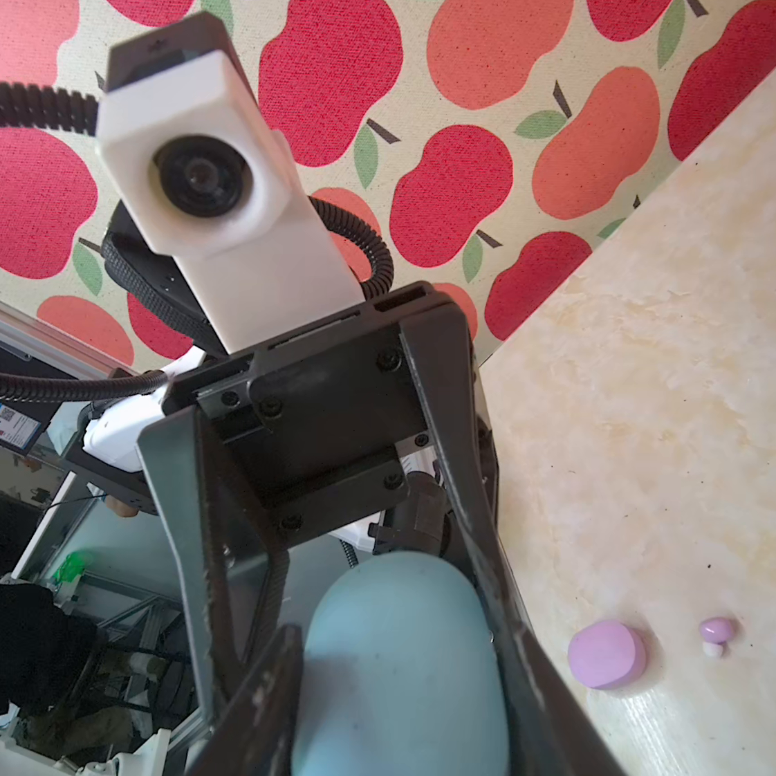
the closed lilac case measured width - 2.4 in
